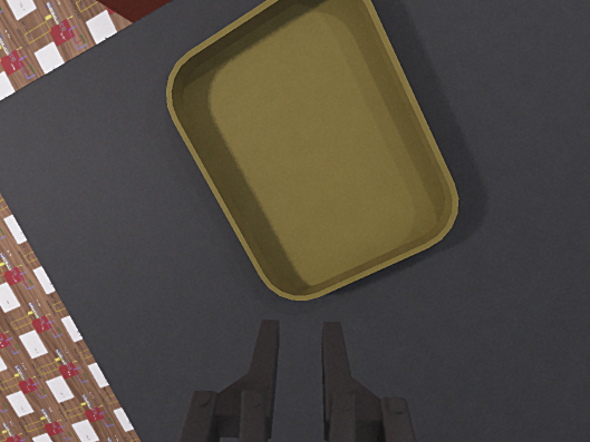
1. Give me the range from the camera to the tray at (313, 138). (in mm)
The tray at (313, 138) sits about 347 millimeters away.
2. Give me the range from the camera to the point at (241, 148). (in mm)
The point at (241, 148) sits about 358 millimeters away.
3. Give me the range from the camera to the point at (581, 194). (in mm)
The point at (581, 194) sits about 329 millimeters away.
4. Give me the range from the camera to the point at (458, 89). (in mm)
The point at (458, 89) sits about 327 millimeters away.
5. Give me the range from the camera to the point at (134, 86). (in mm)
The point at (134, 86) sits about 364 millimeters away.
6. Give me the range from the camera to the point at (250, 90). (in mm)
The point at (250, 90) sits about 347 millimeters away.
